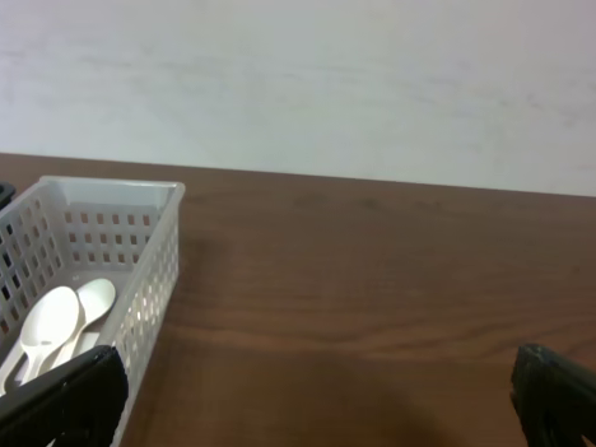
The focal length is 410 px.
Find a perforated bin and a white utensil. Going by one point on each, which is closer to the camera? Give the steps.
Perforated bin: at (87, 229), depth ≈ 36.6 cm
White utensil: at (52, 320), depth ≈ 31.0 cm
Comparison: 31.0 < 36.6
Answer: white utensil
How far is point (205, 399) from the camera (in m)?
0.282
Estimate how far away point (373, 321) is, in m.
0.362
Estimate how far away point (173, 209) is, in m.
0.332
